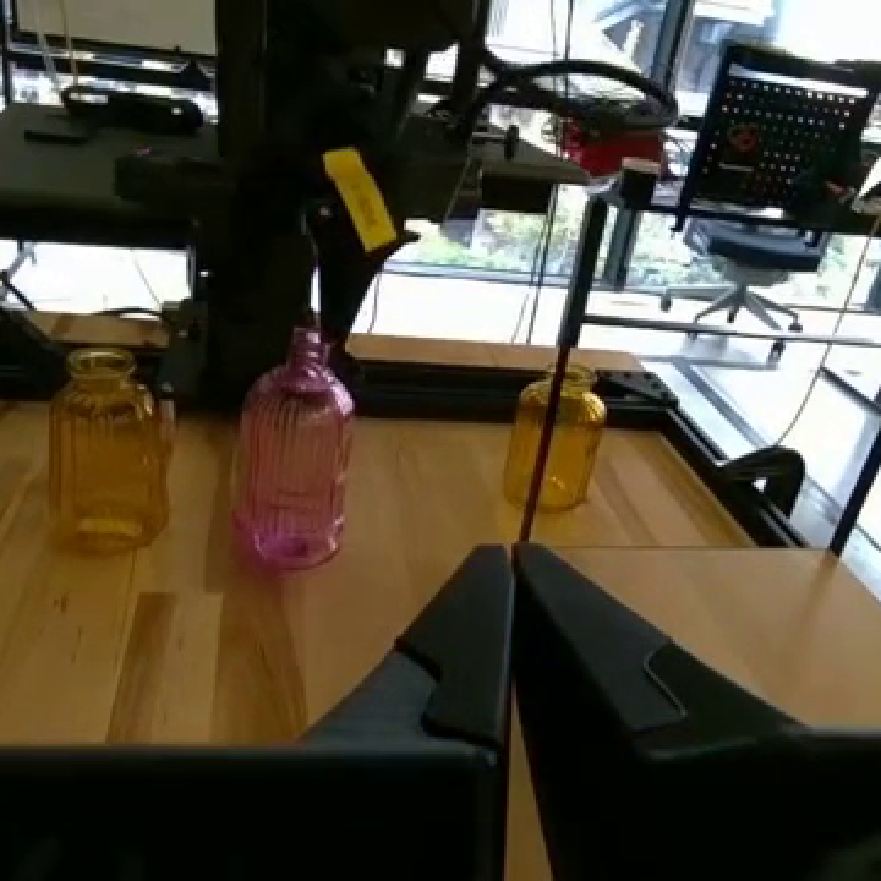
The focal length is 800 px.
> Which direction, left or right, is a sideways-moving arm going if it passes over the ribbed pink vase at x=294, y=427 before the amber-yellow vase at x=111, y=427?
Left
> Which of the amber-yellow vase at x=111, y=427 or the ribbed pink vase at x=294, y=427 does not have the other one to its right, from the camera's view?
The ribbed pink vase
